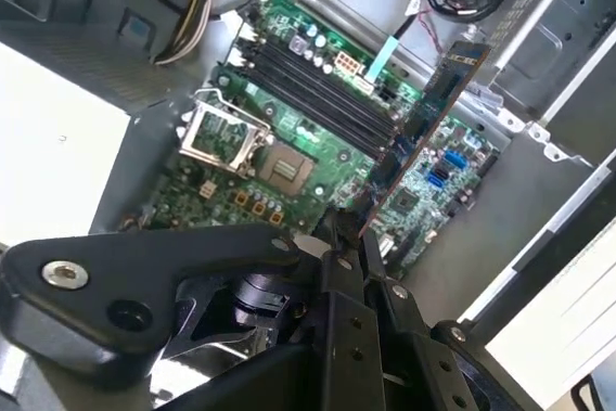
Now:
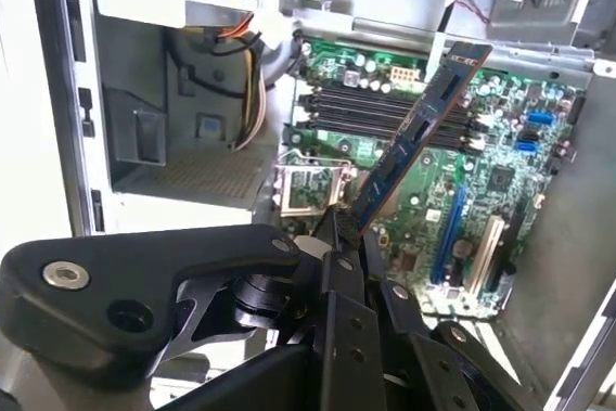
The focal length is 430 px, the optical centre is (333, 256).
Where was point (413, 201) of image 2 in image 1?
[318, 191]
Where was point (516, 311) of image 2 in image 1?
hidden
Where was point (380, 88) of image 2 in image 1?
[322, 66]
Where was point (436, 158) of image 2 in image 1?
[353, 158]
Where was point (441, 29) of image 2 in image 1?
[397, 36]
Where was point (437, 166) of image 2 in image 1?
[351, 166]
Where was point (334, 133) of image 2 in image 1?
[264, 92]
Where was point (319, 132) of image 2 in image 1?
[249, 85]
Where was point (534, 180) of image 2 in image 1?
[432, 215]
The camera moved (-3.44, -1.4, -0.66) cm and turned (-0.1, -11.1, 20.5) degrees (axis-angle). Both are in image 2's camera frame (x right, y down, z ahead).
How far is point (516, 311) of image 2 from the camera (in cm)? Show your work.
In image 1: hidden, so can't triangulate
Depth ≈ 43.3 cm
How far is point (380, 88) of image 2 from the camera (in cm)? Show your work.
In image 1: (322, 66)
Lens distortion: small
Without the rotation = (322, 66) rotated by (0.1, 11.1, -20.5) degrees = (338, 67)
Parallax in x = 338 − 380 = -42 px
Pixels from centre = 338 − 333 = 5 px
Depth = (focal length × move right − pixels from centre × move ahead) ÷ parallax = (430 × (-3.44) − 5 × (-0.66)) ÷ (-42) = (-1479.2 − (-3.3)) ÷ (-42) = -1475.9 ÷ (-42) = 35.1 cm
